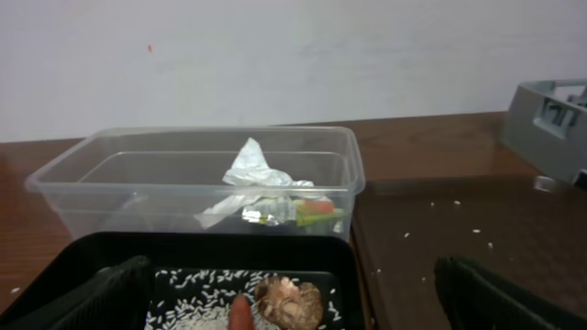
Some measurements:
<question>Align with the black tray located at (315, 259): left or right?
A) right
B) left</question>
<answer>A</answer>
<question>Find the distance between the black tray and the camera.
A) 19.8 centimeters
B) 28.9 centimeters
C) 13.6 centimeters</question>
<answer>B</answer>
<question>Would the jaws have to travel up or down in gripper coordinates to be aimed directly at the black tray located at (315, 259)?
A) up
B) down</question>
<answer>B</answer>
